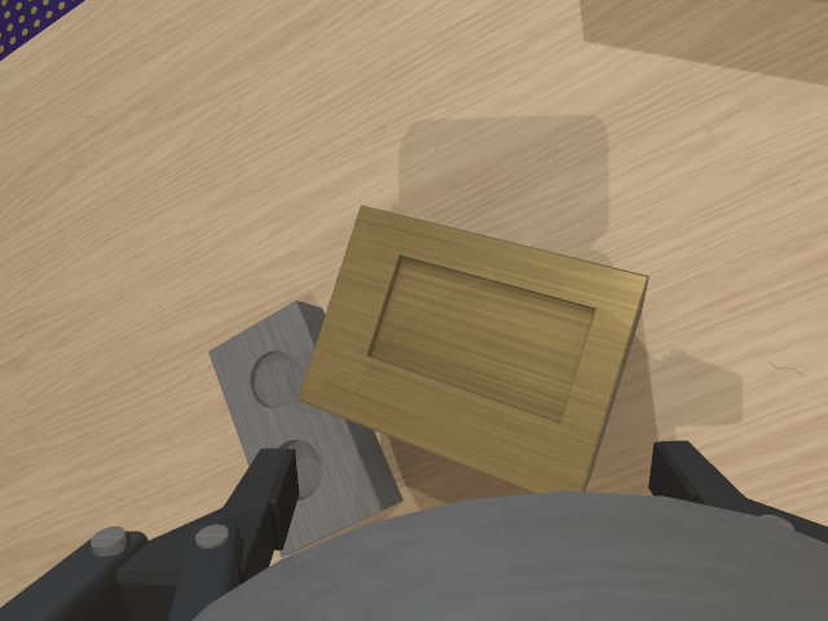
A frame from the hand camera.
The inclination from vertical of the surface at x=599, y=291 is 90 deg.
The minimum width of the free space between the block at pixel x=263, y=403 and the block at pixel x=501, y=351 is 0.008 metres.
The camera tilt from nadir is 21 deg.
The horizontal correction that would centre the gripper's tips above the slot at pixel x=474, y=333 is 0.031 metres.
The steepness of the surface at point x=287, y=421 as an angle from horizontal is 0 deg.
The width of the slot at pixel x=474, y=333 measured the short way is 0.029 metres.
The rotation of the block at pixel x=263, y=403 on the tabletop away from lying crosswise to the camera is 64 deg.
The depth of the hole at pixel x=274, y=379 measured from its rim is 0.003 metres.
